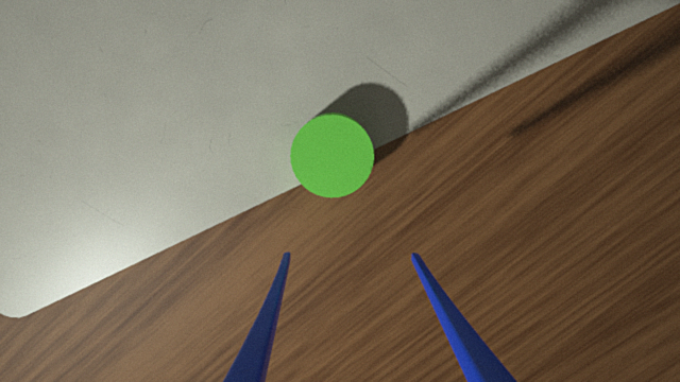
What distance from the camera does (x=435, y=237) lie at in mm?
222

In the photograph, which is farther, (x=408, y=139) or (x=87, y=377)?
(x=87, y=377)

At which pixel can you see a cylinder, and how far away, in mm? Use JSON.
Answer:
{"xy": [332, 155], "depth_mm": 185}

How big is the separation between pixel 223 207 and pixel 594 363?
0.802 feet

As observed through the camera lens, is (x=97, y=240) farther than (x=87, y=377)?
No

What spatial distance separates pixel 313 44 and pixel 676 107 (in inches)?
7.56

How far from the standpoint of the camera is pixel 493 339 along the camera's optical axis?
0.780 feet

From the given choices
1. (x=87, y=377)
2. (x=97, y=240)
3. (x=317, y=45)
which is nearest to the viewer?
(x=317, y=45)

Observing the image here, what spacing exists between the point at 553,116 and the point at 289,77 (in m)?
0.14

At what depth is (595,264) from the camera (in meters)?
0.23

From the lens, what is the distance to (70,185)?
0.21 meters

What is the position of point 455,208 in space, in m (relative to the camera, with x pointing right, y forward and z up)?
(0.064, 0.218, -0.010)

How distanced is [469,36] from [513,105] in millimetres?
43

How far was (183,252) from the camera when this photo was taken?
0.22m

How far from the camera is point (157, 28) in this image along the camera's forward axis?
0.631 feet

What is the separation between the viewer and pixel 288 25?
0.631ft

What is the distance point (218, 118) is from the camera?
203mm

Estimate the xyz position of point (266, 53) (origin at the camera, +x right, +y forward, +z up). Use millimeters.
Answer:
(-37, 195, 69)
